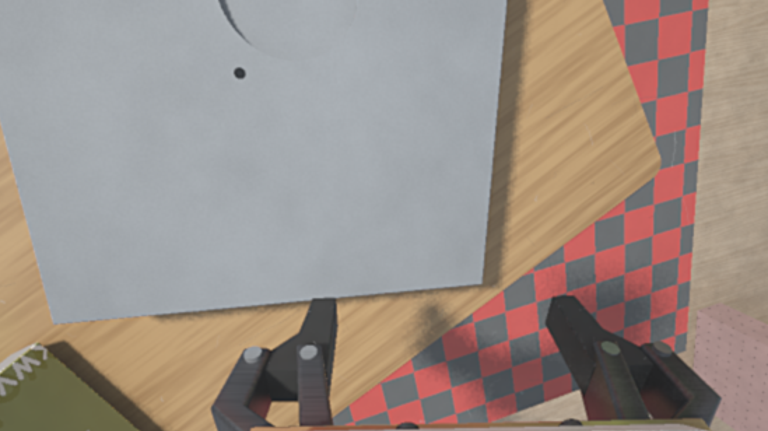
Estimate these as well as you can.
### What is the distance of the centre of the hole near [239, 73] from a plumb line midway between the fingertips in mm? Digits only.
102

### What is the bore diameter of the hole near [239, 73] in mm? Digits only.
4

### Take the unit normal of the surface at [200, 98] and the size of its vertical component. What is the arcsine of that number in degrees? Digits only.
90

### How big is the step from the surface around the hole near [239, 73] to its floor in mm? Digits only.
4

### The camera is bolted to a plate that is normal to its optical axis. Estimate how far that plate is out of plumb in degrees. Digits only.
70

